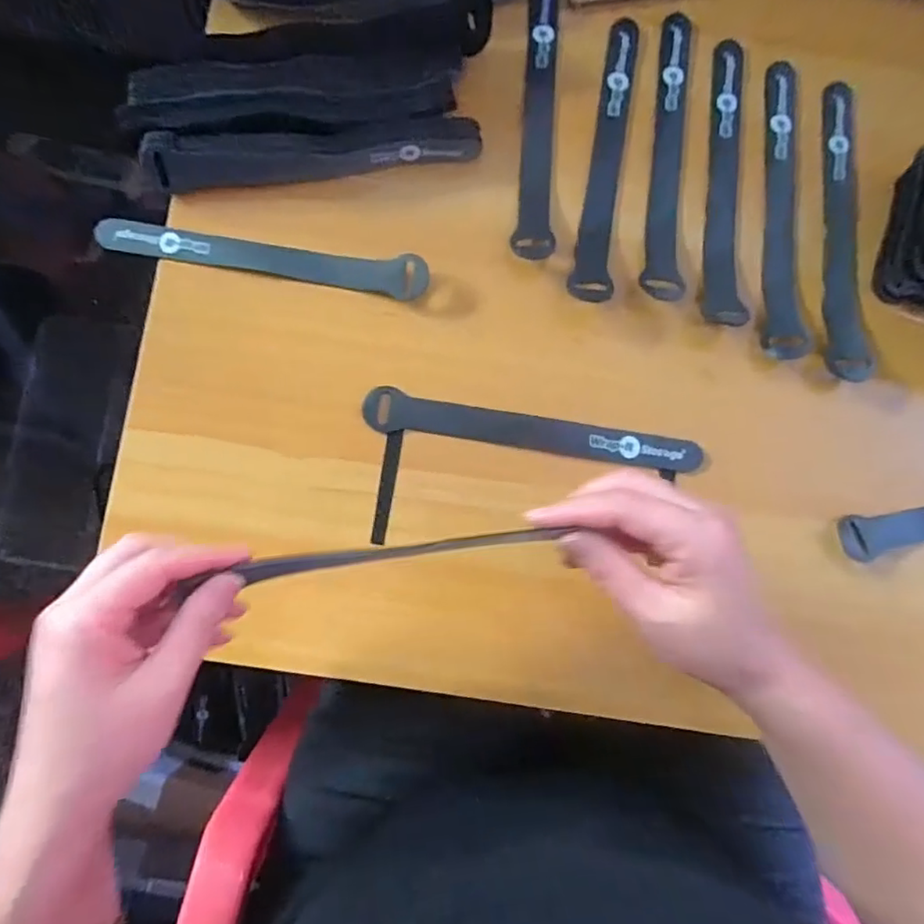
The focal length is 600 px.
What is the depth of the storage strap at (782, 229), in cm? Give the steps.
Opposite edges: (786, 61), (786, 360)
Real size: about 18.4 cm
Size in pixels = 360 - 61 = 299 px
Depth = focal length * real size / size in pixels = 600 * 18.4 / 299 = 36.9 cm
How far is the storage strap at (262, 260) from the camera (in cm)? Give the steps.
Opposite edges: (96, 241), (429, 281)
Real size: about 20.3 cm
Size in pixels = sqrt((429 - 96)^2 + (281 - 241)^2) = 335 px
Depth = focal length * real size / size in pixels = 600 * 20.3 / 335 = 36.4 cm
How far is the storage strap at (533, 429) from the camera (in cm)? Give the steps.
Opposite edges: (362, 407), (704, 452)
Real size: about 20.4 cm
Size in pixels = sqrt((704 - 362)^2 + (452 - 407)^2) = 345 px
Depth = focal length * real size / size in pixels = 600 * 20.4 / 345 = 35.5 cm
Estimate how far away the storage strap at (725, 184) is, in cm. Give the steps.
Opposite edges: (718, 42), (725, 326)
Real size: about 17.6 cm
Size in pixels = sqrt((725 - 718)^2 + (326 - 42)^2) = 284 px
Depth = focal length * real size / size in pixels = 600 * 17.6 / 284 = 37.2 cm
